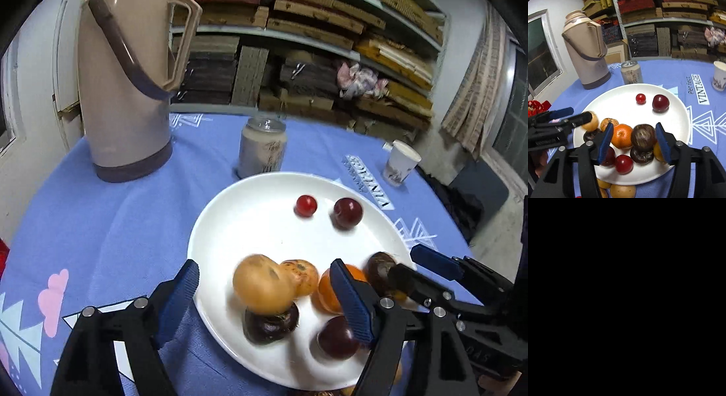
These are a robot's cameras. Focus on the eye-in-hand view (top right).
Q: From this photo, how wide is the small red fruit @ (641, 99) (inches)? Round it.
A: About 1 in.
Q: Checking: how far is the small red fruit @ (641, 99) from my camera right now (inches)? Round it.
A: Looks like 10 in.
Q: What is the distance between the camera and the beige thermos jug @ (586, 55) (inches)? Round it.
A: It's 12 in away.
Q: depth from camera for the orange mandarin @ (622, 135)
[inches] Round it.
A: That's 6 in.
